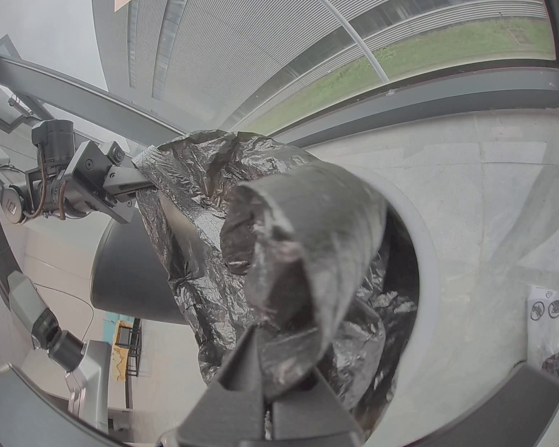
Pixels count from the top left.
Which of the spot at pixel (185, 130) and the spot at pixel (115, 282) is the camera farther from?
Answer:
the spot at pixel (185, 130)
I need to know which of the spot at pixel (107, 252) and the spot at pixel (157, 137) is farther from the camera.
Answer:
the spot at pixel (157, 137)
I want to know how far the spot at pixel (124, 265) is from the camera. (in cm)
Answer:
33.8 cm
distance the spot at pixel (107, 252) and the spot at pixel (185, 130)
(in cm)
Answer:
79.1 cm
